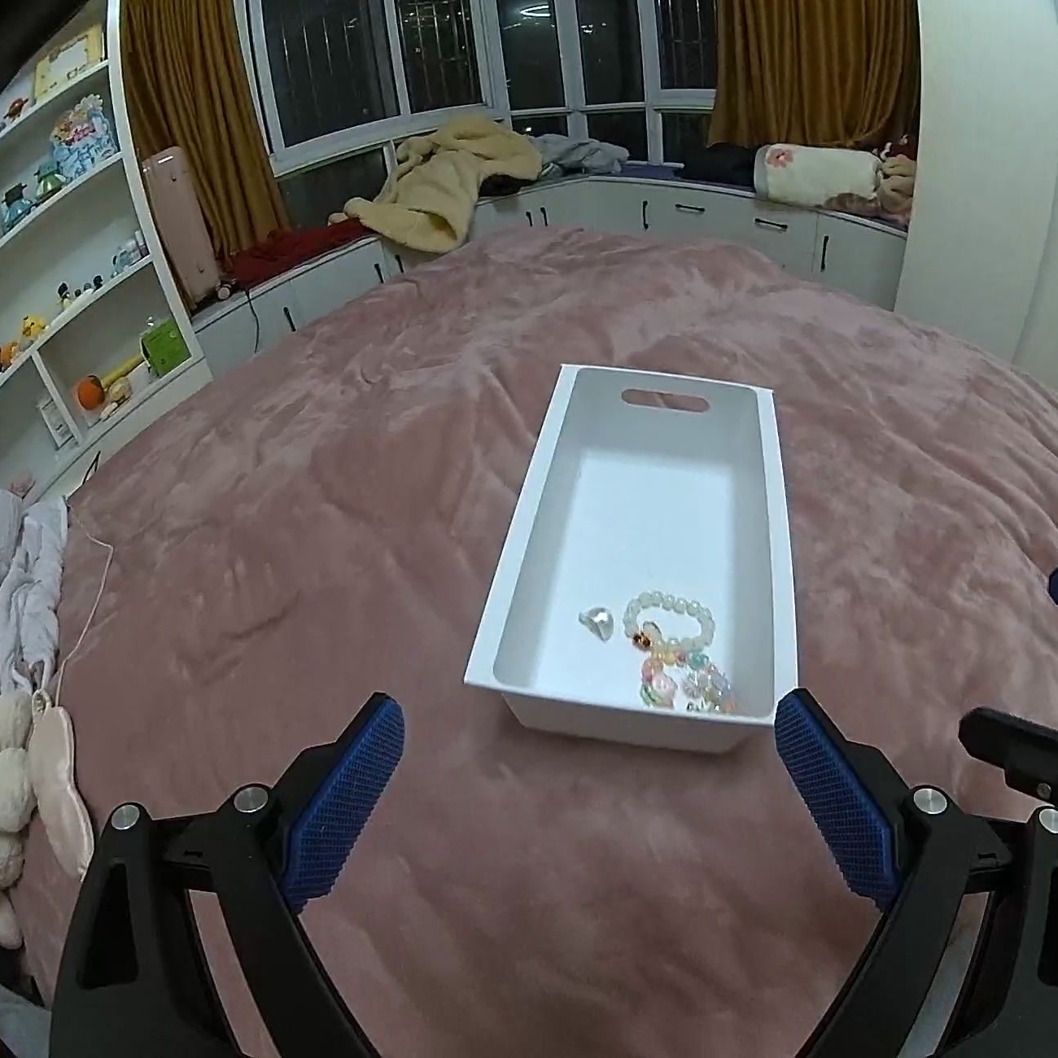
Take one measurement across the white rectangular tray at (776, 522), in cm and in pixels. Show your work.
True size ≈ 18.2 cm
Edge pixels: (505, 538), (793, 579)
Size in pixels = √((793 − 505)² + (579 − 538)²) = 291 px
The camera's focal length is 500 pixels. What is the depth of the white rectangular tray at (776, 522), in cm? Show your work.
Distance from the camera = focal length × true size / size in pixels = 500 × 18.2 / 291 = 31.3 cm
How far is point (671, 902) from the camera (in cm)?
25.9
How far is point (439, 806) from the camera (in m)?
0.303
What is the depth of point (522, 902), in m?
0.265
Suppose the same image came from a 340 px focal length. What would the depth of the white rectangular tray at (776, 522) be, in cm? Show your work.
Distance from the camera = focal length × true size / size in pixels = 340 × 18.2 / 291 = 21.3 cm
